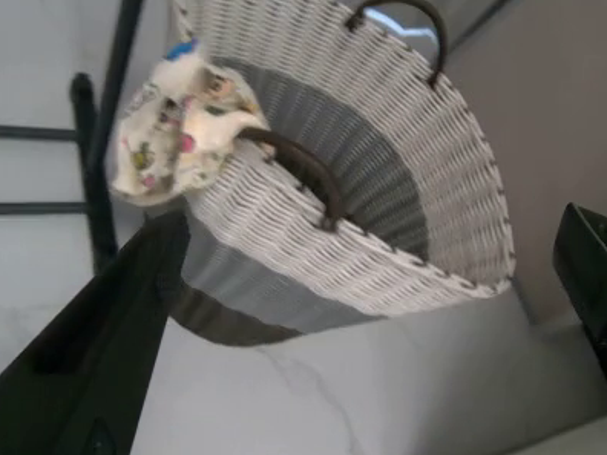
Q1. Need depth of the spot at pixel (x=472, y=391) from the camera. A rough figure will do.
A1. 107 centimetres

Q2. Need depth of the spot at pixel (x=583, y=368) from the camera. A rough figure will do.
A2. 127 centimetres

Q3. Need depth of the spot at pixel (x=9, y=334) from the camera. A rough figure will do.
A3. 73 centimetres

Q4. Need depth of the spot at pixel (x=526, y=189) from the camera. A rough figure will do.
A4. 126 centimetres

Q5. Need depth of the spot at pixel (x=310, y=374) from the camera. A rough figure will do.
A5. 90 centimetres

Q6. Need depth of the spot at pixel (x=265, y=17) from the camera. A rough figure will do.
A6. 68 centimetres

Q7. Depth of the spot at pixel (x=429, y=146) from the viewer? A rough figure will do.
A7. 73 centimetres

